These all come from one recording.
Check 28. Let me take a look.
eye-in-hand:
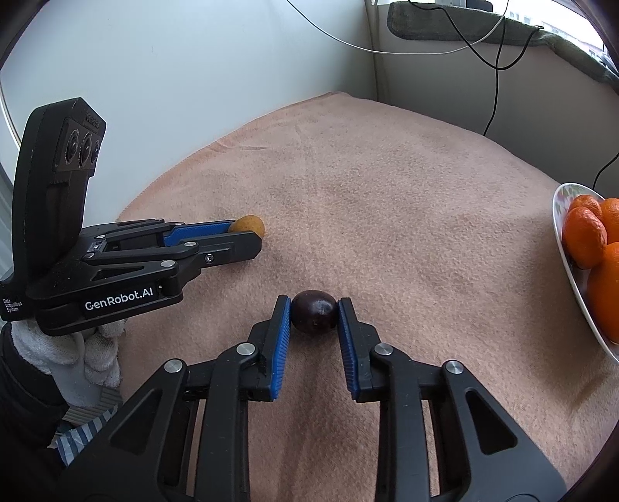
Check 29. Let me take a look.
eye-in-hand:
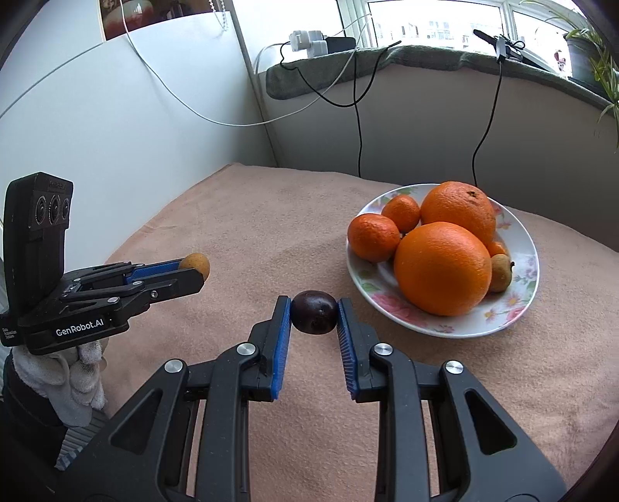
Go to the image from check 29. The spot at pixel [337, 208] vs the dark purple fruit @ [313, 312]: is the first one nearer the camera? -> no
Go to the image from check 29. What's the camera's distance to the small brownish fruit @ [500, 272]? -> about 14.0 cm
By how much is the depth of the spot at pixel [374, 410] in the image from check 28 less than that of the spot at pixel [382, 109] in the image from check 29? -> 27.7 cm
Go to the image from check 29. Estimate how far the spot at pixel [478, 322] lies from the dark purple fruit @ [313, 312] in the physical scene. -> about 11.6 cm
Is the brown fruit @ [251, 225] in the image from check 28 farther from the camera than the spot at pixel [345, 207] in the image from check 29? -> no
